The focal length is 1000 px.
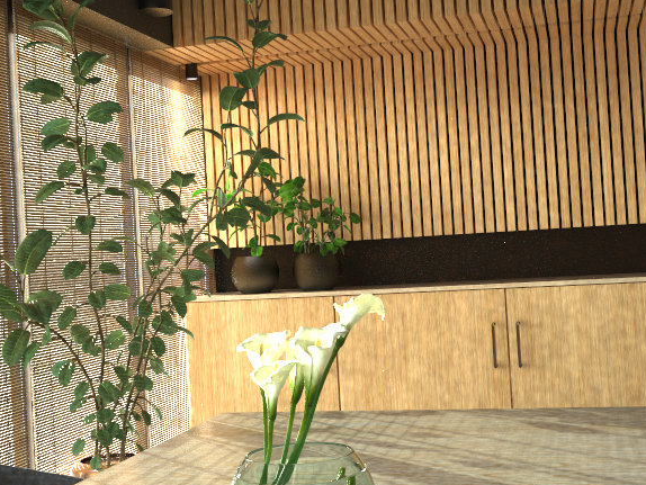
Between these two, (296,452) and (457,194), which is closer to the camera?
(296,452)

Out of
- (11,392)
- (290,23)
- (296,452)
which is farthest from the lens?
(290,23)

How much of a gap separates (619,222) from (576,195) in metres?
0.37

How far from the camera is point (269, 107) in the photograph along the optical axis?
8.05 metres

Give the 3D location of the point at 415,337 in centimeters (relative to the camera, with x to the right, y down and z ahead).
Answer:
(66, 68, 714)

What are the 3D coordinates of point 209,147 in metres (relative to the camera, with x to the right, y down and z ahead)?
(-0.93, -0.78, 8.18)

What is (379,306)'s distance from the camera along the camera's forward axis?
2.05 m

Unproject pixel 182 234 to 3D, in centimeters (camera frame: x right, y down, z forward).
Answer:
(-85, -5, 608)

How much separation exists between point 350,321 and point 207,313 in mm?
5625

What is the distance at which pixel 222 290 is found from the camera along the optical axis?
837 cm

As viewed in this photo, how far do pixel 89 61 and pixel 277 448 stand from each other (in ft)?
11.2

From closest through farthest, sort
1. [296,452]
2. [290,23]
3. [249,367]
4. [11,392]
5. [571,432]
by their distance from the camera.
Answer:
1. [296,452]
2. [571,432]
3. [11,392]
4. [290,23]
5. [249,367]

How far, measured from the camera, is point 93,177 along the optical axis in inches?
212

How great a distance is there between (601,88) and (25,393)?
15.2 ft

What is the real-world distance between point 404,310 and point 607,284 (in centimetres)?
141

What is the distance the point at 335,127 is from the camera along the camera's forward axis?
795cm

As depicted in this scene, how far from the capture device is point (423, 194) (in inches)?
304

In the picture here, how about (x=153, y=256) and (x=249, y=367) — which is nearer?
(x=153, y=256)

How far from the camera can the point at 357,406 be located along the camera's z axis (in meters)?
7.25

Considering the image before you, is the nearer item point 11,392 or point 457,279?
point 11,392

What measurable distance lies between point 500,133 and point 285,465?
6.22m

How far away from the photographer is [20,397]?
17.6 ft

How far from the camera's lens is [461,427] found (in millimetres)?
3466
